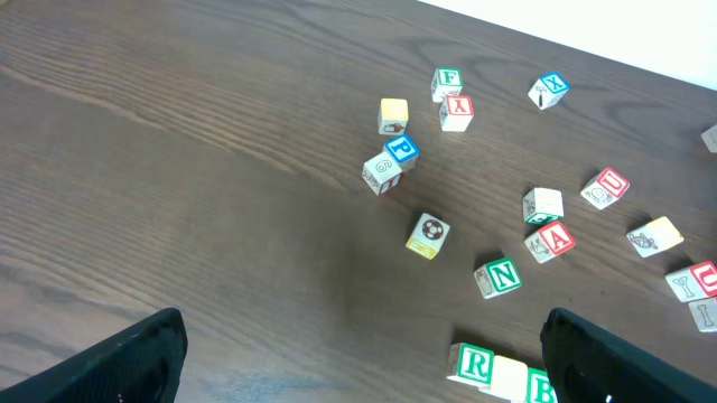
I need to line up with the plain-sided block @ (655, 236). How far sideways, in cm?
right by 30.9 cm

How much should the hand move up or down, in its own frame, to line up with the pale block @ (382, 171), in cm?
down by 6.7 cm

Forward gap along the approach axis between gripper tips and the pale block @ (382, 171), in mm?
285 mm

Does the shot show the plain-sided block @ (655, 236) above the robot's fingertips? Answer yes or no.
yes

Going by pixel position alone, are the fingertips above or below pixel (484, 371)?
above

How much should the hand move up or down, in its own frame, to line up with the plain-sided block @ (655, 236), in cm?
down by 12.7 cm

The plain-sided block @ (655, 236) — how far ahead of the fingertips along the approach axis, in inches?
10.0 in

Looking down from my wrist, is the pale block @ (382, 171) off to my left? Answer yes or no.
no

